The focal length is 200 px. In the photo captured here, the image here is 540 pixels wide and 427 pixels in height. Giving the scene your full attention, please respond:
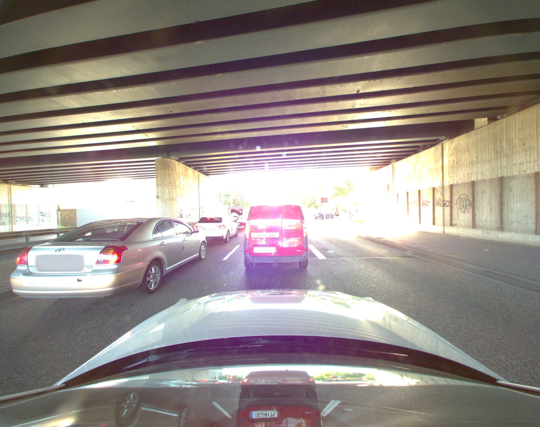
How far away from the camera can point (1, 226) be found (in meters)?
19.0

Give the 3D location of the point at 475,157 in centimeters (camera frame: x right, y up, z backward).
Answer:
(850, 230, -853)

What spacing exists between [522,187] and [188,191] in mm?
16670

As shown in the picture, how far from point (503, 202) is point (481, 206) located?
0.80 meters

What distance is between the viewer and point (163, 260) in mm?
4288

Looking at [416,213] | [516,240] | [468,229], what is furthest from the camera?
[416,213]

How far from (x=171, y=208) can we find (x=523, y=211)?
52.2 ft

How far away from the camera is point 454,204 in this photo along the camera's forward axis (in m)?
9.56

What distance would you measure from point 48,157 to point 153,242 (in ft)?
60.4

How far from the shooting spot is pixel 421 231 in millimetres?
11363

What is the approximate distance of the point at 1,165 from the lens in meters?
15.4

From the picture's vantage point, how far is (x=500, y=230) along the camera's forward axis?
7616mm

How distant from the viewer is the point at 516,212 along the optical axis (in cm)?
715

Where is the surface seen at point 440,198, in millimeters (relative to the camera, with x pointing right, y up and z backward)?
(8553, 700, -10387)

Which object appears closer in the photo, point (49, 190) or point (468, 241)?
point (468, 241)

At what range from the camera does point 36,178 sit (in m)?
19.8

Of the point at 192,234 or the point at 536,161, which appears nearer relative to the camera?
the point at 192,234

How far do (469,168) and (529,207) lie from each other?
8.78 ft

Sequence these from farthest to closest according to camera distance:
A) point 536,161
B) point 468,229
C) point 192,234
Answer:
point 468,229
point 536,161
point 192,234

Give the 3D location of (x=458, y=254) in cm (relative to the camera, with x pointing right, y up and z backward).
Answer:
(553, -125, -604)

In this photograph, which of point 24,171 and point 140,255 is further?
point 24,171

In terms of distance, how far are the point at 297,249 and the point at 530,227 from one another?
26.6 feet

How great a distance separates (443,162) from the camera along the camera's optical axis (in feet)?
33.5
